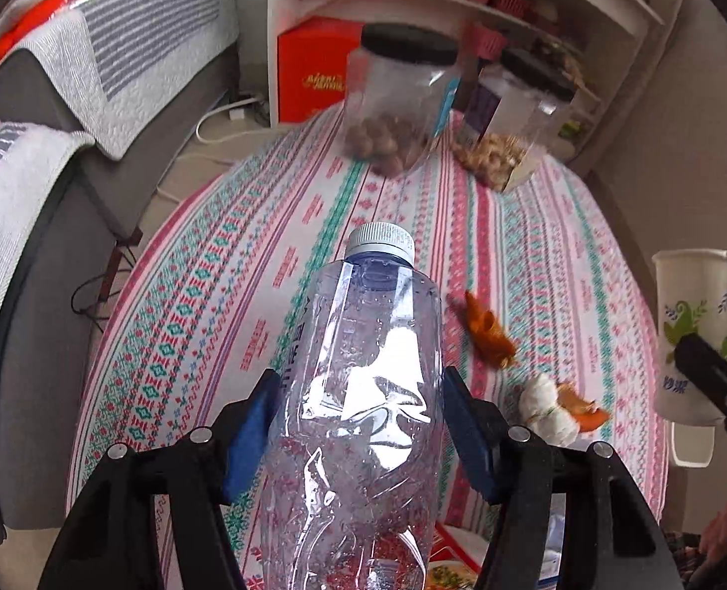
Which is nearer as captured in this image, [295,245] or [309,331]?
[309,331]

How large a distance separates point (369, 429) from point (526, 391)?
0.173 m

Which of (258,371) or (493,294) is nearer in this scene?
(258,371)

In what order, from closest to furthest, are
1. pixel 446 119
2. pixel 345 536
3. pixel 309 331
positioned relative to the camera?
pixel 345 536 < pixel 309 331 < pixel 446 119

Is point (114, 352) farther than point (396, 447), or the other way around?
point (114, 352)

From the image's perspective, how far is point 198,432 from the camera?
0.070 m

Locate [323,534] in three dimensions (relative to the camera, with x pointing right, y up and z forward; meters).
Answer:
(-0.011, -0.069, 0.068)

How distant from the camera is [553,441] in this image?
0.582 ft

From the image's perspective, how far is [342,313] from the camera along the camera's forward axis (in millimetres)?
100

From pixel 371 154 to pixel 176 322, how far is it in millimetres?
255

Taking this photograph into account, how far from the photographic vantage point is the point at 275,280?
242 mm

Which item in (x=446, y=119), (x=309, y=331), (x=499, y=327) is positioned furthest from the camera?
(x=446, y=119)

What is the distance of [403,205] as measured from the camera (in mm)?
302

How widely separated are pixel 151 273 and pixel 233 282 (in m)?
0.083

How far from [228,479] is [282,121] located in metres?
0.920

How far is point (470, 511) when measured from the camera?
0.175 meters

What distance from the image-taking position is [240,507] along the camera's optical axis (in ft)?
0.517

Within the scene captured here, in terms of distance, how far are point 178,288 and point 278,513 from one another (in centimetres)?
21.4

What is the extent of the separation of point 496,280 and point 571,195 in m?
0.235

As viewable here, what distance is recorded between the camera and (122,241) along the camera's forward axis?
486 mm

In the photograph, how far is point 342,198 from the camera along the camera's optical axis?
300 millimetres

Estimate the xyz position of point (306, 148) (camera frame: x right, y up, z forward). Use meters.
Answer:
(-0.069, 0.178, 0.339)

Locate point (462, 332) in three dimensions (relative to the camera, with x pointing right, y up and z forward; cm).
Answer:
(8.2, -3.0, 24.3)
